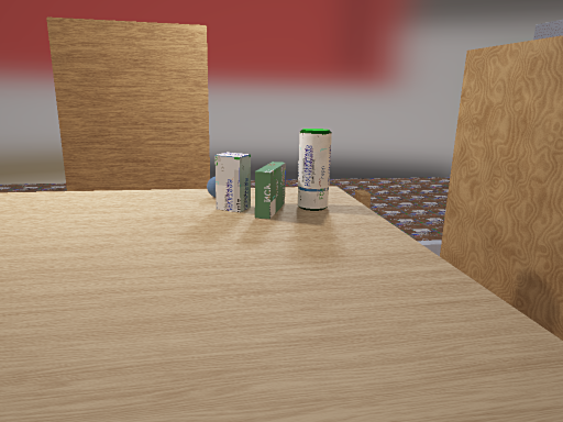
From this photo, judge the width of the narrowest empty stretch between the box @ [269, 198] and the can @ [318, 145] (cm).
2.5
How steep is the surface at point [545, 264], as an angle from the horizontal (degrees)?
90
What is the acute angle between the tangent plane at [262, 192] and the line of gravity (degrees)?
0
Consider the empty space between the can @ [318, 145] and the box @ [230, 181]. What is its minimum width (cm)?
8.1
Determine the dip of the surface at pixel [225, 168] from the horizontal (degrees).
90
